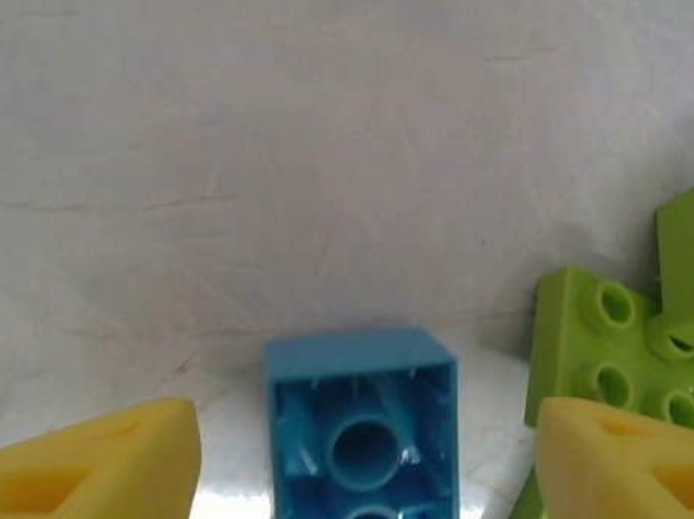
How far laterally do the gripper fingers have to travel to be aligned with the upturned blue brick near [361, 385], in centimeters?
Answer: 0.1 left
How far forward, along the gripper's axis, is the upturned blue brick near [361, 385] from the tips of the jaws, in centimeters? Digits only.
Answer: 0.9
